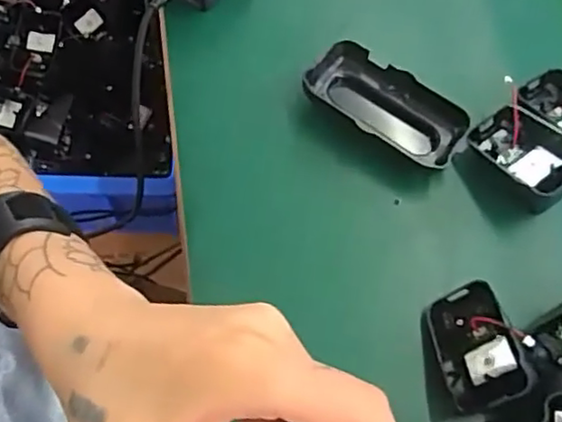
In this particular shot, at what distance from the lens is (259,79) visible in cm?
47.1

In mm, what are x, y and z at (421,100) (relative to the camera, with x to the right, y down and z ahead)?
(93, -75, 430)

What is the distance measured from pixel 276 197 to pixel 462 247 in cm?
12.5

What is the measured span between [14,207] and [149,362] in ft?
0.447

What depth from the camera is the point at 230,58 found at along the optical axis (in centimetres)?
47.4

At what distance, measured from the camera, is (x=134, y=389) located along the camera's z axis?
0.676ft

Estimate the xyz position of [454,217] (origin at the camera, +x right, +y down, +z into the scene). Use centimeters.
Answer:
(11.2, 0.4, 42.3)

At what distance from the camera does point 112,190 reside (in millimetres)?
598

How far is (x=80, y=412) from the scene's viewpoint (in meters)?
0.210

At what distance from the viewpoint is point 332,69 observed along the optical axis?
0.442 metres

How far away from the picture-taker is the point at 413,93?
0.431 meters

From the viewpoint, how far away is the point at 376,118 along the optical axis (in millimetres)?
448

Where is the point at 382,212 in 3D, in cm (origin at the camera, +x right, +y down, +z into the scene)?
(6.6, 0.1, 42.3)

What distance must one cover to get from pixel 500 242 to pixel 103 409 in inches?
11.57

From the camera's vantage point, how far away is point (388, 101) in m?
0.442
